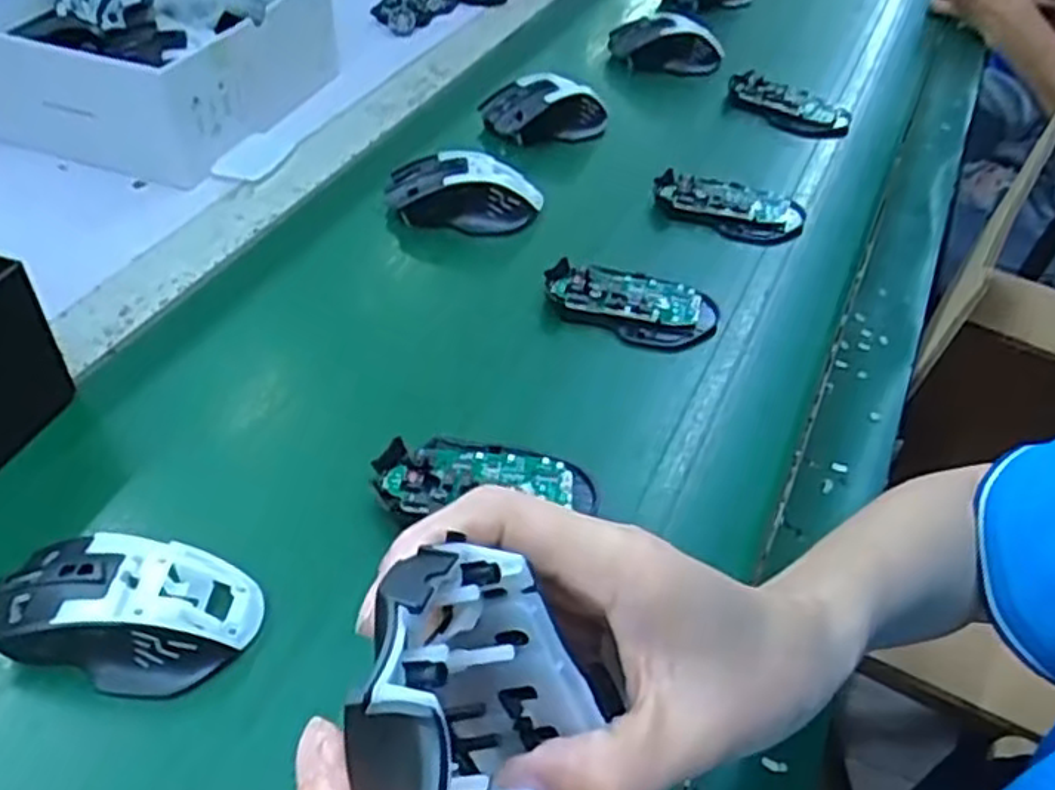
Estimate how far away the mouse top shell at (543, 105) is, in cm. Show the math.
Endpoints: (479, 113), (604, 105)
True size ≈ 10.8 cm
Apparent size = √((604 − 479)² + (113 − 105)²) = 125 px
Focal length ≈ 880 px
Distance from the camera = focal length × true size / apparent size = 880 × 10.8 / 125 = 76.0 cm
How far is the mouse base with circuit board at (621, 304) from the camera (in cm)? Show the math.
Endpoints: (544, 288), (717, 328)
True size ≈ 11.9 cm
Apparent size = √((717 − 544)² + (328 − 288)²) = 178 px
Distance from the camera = focal length × true size / apparent size = 880 × 11.9 / 178 = 58.8 cm
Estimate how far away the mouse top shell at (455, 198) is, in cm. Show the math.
Endpoints: (388, 181), (543, 203)
True size ≈ 11.7 cm
Apparent size = √((543 − 388)² + (203 − 181)²) = 157 px
Distance from the camera = focal length × true size / apparent size = 880 × 11.7 / 157 = 65.6 cm
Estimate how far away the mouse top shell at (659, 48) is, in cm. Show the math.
Endpoints: (608, 38), (724, 54)
True size ≈ 11.5 cm
Apparent size = √((724 − 608)² + (54 − 38)²) = 117 px
Distance from the camera = focal length × true size / apparent size = 880 × 11.5 / 117 = 86.5 cm
